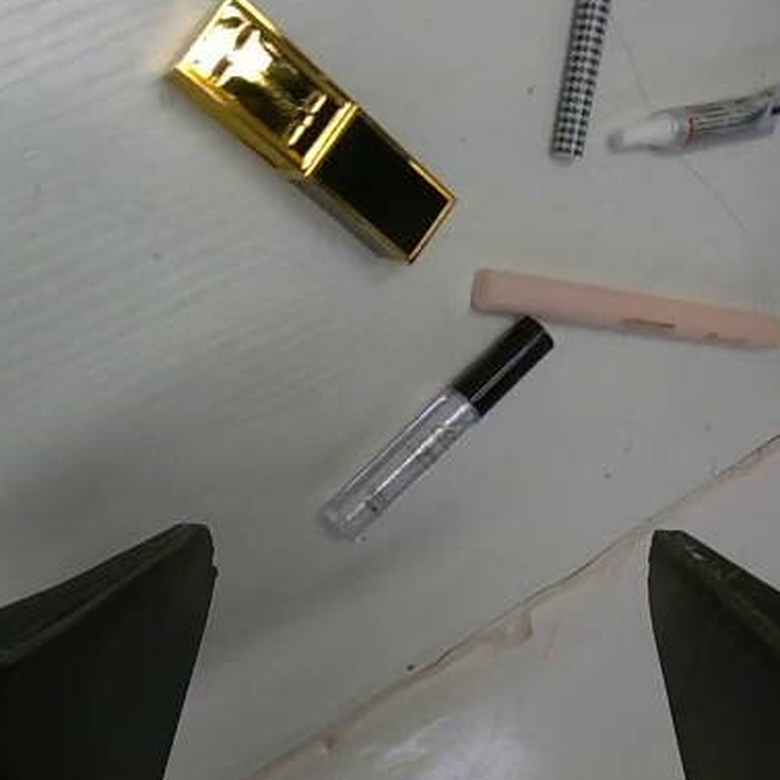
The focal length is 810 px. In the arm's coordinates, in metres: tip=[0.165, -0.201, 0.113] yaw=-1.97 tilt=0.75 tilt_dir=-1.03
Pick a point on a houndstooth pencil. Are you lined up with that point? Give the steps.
Houndstooth pencil: at (582, 95)
Where the gripper would land if it went straight down: (270, 419)
Error right in the image ≈ 0.100 m
Error up in the image ≈ 0.092 m
Image right, in the arm's axes = (cos(yaw), sin(yaw)) = (cos(-1.97), sin(-1.97)) = (-0.389, -0.921)
Image up, in the arm's axes = (-sin(yaw), cos(yaw)) = (0.921, -0.389)
Move = error right * image right + error up * image up = 0.100 * (-0.389, -0.921) + 0.092 * (0.921, -0.389) = (0.046, -0.128) m
Goal = tip + move = (0.165, -0.201) + (0.046, -0.128) = (0.211, -0.329) m
Distance to move = sqrt(0.046^2 + (-0.128)^2) = 0.136 m
Lined up (within 0.02 m)? 0.136 >= 0.02, so no
